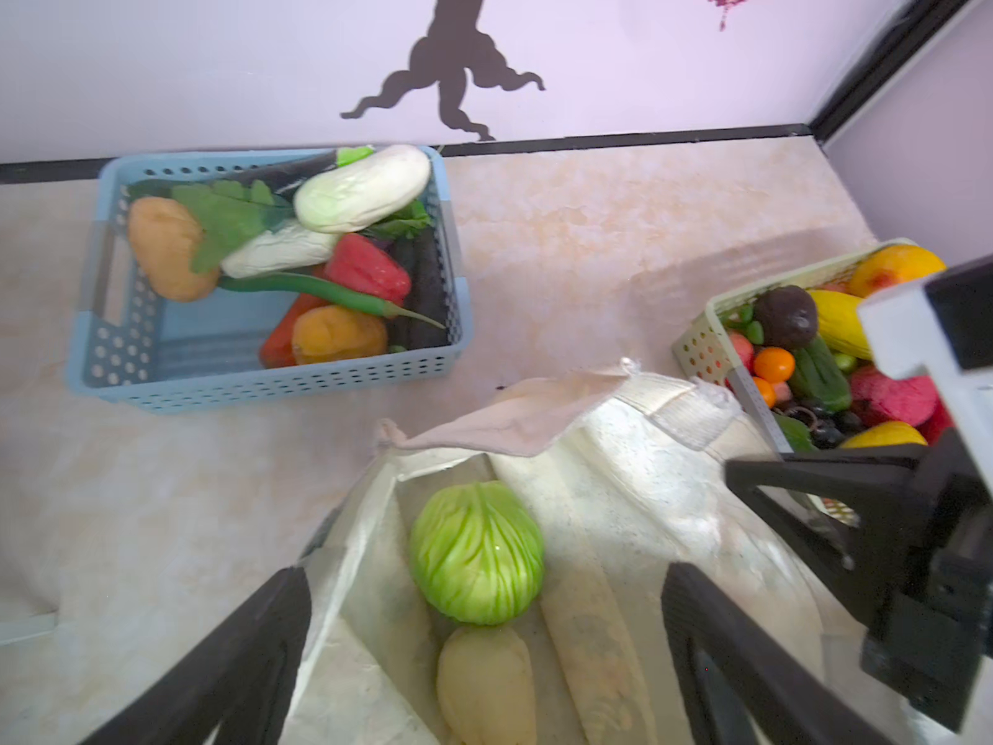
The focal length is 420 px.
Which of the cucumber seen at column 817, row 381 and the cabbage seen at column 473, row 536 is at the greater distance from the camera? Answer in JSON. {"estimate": "cucumber"}
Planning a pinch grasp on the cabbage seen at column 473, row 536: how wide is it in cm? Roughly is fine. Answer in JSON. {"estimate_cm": 9}
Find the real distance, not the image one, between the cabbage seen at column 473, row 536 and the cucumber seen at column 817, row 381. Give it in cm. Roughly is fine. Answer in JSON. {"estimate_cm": 37}
